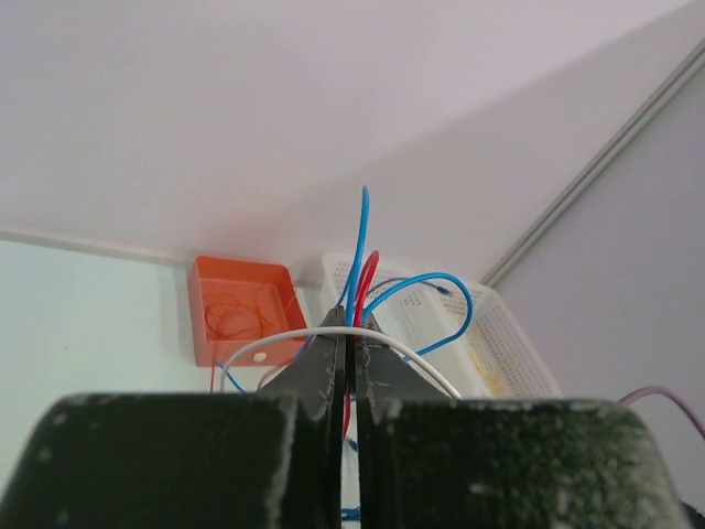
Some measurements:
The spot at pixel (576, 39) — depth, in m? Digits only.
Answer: 0.727
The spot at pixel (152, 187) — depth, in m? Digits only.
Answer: 0.702
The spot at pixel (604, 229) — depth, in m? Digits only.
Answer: 0.930
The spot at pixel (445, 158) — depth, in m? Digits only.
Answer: 0.827
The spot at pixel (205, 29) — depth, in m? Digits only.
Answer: 0.564
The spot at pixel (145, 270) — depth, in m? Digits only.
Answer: 0.758
